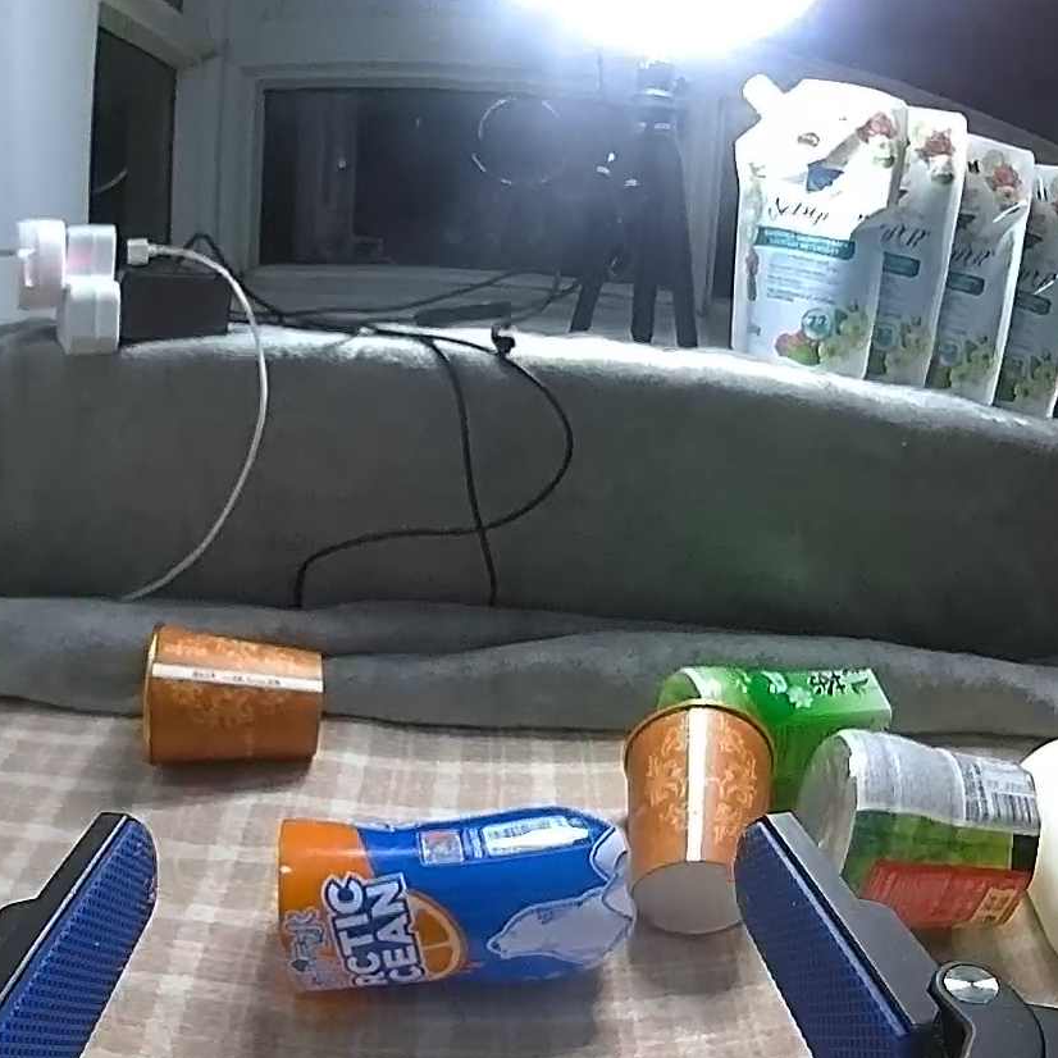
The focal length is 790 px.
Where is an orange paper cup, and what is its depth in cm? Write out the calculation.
Location: (233, 697)
Endpoints: (141, 696), (322, 696)
Size in the image = 322 - 141 = 181 px
Real size ≈ 8.5 cm
Depth = focal length × real size / size in the image = 790 × 8.5 / 181 = 37.1 cm
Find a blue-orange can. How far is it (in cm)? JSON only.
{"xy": [455, 915], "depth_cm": 24.6}
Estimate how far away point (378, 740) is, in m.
0.413
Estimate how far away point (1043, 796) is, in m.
0.286
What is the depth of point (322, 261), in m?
1.117
